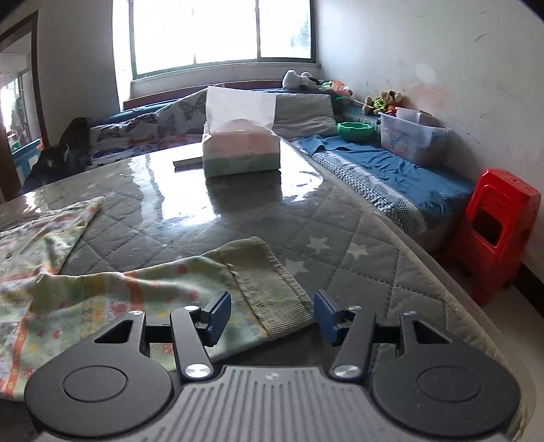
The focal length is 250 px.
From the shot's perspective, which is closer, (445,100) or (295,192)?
(295,192)

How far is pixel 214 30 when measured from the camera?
2175 millimetres

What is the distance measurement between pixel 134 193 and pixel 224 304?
0.33 m

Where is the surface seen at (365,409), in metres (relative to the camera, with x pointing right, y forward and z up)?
(0.019, 0.038, -0.037)

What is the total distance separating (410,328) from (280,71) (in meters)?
2.98

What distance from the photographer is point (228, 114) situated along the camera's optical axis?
0.39m

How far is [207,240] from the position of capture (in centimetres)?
24.9

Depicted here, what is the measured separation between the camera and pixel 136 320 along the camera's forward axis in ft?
0.25

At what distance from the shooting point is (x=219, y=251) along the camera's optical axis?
21.8 centimetres

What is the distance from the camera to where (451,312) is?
6.11 inches

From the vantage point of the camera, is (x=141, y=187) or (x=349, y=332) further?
(x=141, y=187)

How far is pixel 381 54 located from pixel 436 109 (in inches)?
28.36

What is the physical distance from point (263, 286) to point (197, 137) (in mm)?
1772

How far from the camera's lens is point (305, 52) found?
8.382 feet

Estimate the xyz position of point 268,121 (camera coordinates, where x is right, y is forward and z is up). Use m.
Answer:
(-0.006, 0.409, 0.169)

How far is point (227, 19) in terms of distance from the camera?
2.14 meters

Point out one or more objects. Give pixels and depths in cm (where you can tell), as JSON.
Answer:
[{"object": "wide window", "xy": [220, 33]}, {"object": "red plastic stool", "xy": [501, 218]}, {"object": "bench sofa", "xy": [392, 170], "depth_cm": 122.9}, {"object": "glossy desk", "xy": [237, 204], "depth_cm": 31.1}]

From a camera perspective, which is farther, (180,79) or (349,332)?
(180,79)
